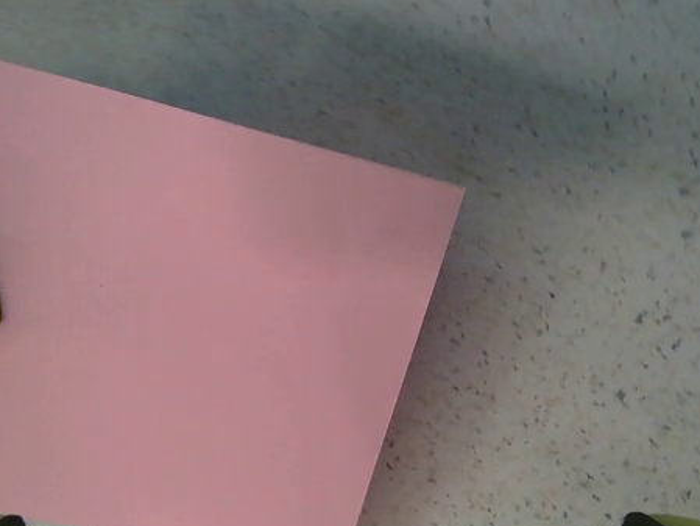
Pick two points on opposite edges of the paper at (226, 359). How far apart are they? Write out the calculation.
Actual size ~ 16.3 cm
Edge pixels: (1, 296), (394, 407)
Size in pixels = sqrt((394 - 1)**2 + (407 - 296)**2) = 408 px
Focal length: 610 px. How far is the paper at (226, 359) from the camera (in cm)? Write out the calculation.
Distance from the camera = focal length * actual size / size in pixels = 610 * 16.3 / 408 = 24.4 cm
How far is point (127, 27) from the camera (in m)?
0.421
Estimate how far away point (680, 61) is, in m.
0.244
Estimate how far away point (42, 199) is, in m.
0.235
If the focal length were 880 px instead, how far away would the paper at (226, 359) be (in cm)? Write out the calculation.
Distance from the camera = focal length * actual size / size in pixels = 880 * 16.3 / 408 = 35.2 cm
